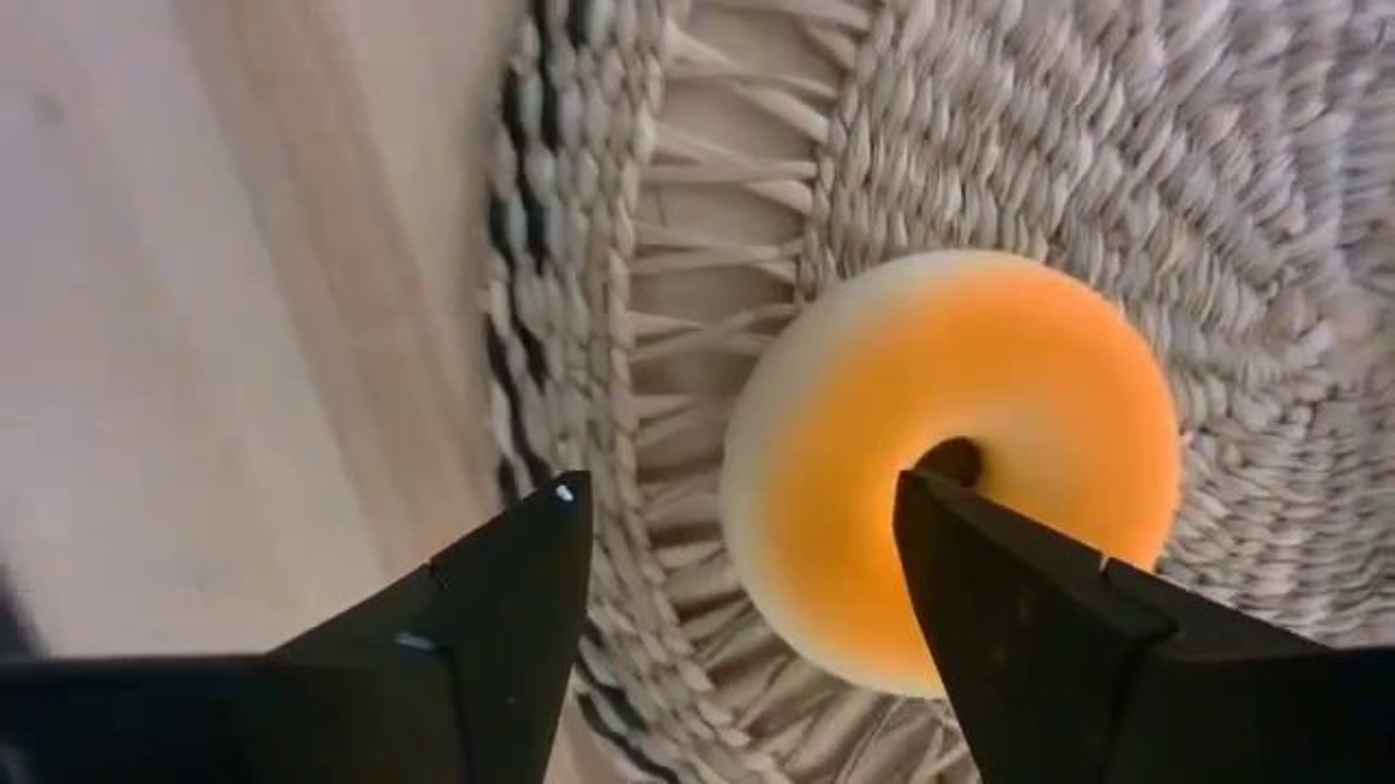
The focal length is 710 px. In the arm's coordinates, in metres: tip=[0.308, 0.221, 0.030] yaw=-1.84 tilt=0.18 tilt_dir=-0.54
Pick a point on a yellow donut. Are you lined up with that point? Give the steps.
Yellow donut: pixel (962, 347)
Going straight down, the gripper lands at: (749, 486)
Error right in the image ≈ 0.035 m
Error up in the image ≈ 0.024 m
Image right, in the arm's axes = (cos(yaw), sin(yaw)) = (cos(-1.84), sin(-1.84)) = (-0.266, -0.964)
Image up, in the arm's axes = (-sin(yaw), cos(yaw)) = (0.964, -0.266)
Move = error right × image right + error up × image up = 0.035 × (-0.266, -0.964) + 0.024 × (0.964, -0.266) = (0.014, -0.040) m
Target = tip + move = (0.308, 0.221) + (0.014, -0.040) = (0.322, 0.181) m
Distance to move = √(0.014² + (-0.040)²) = 0.042 m
Lined up (within 0.02 m)? 0.042 ≥ 0.02, so no
